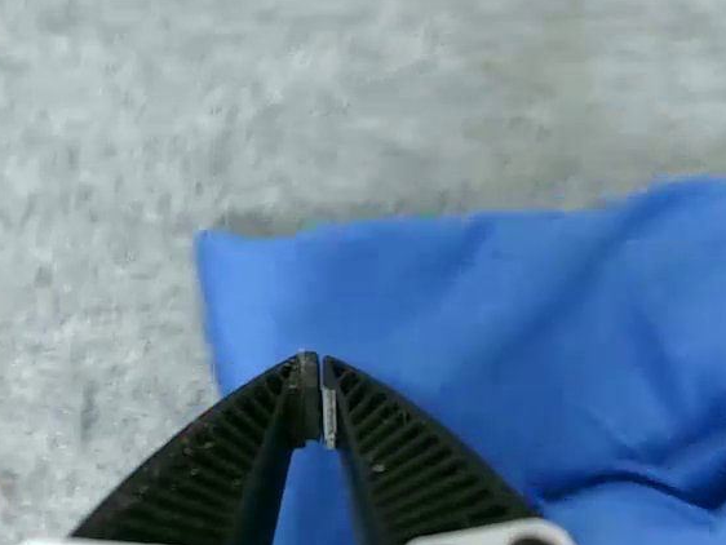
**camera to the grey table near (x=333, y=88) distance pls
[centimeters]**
around 16.6 cm

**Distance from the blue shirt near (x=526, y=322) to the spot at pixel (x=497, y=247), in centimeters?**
around 2.0 cm

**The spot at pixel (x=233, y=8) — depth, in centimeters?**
around 15.9 cm

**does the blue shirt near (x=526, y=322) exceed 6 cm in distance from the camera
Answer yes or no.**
yes

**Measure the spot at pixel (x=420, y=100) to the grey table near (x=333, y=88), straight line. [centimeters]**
around 2.6 cm

